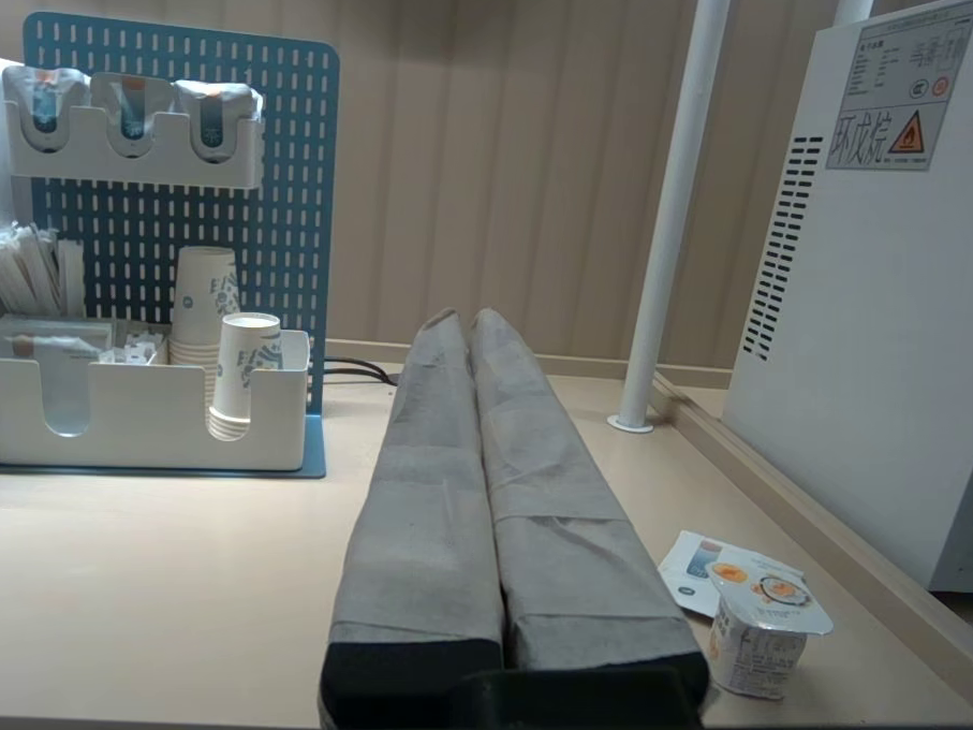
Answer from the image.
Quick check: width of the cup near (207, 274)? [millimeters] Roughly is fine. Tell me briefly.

A gripper closing on the cup near (207, 274) needs an opening of about 61mm.

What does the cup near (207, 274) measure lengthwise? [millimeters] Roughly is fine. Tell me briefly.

From one end to the other, the cup near (207, 274) is roughly 94mm.

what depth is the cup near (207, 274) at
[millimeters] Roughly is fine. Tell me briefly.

The cup near (207, 274) lies at roughly 671mm from the camera.

